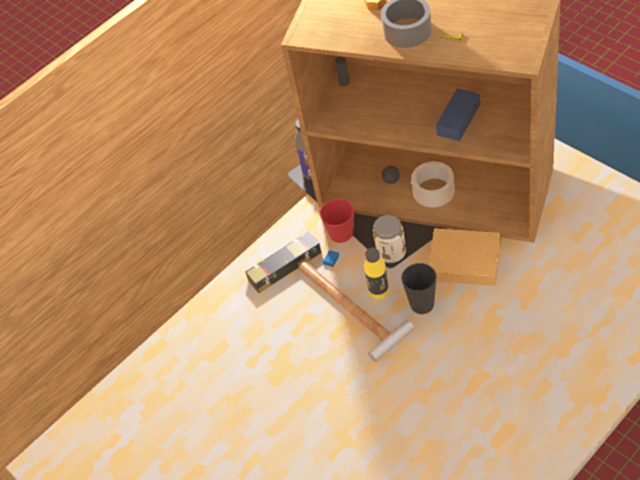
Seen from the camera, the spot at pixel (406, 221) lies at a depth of 2.43 m.
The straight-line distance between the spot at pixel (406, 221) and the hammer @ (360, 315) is 0.28 m.
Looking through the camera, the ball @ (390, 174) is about 2.46 m away.
